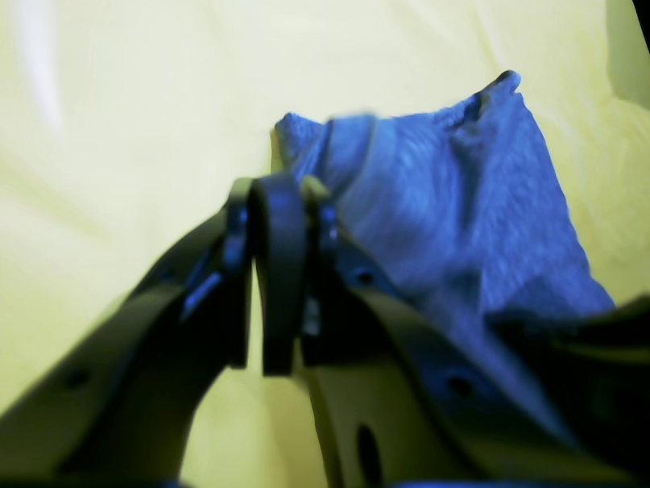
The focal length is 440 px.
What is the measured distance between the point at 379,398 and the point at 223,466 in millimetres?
124

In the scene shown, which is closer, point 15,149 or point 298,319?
point 298,319

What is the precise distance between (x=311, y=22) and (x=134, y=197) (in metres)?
0.142

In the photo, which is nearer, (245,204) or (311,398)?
(245,204)

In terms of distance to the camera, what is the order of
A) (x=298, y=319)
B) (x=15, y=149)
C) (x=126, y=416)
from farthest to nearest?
1. (x=15, y=149)
2. (x=298, y=319)
3. (x=126, y=416)

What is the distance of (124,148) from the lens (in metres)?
0.166

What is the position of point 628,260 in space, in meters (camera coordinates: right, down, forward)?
(0.266, 0.015, 0.414)

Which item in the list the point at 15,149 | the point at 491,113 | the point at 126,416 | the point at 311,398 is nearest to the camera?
the point at 126,416

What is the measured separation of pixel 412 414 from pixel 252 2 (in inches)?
8.51

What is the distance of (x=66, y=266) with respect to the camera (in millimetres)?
147

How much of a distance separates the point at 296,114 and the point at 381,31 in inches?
3.94

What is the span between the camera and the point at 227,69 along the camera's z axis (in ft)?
0.659

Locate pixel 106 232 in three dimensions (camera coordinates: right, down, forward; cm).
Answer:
(-8.2, -0.4, 15.7)

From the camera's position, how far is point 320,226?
0.098 meters

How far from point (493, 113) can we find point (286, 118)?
0.545 ft

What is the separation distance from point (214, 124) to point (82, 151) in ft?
0.191

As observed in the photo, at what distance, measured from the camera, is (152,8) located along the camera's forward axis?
183mm

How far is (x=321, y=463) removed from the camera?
19.8 cm

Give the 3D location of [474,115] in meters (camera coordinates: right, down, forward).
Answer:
(0.099, -0.086, 0.304)

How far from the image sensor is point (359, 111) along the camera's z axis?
0.247 metres

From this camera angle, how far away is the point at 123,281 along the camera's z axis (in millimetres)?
158

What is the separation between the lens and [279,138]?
0.210 meters

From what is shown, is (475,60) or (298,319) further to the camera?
(475,60)
